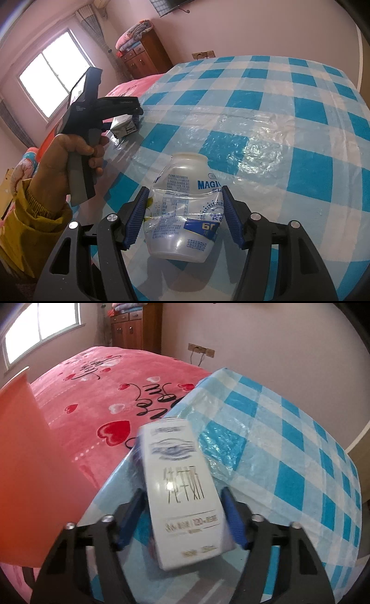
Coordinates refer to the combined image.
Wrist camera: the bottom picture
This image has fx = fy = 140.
Input: Judging by the image, how wide do you think the white milk carton at pixel (x=182, y=488) is?
Output: 2.0in
Input: Could you estimate how far the table at pixel (x=288, y=442) is from the camera?
Output: 7.4in
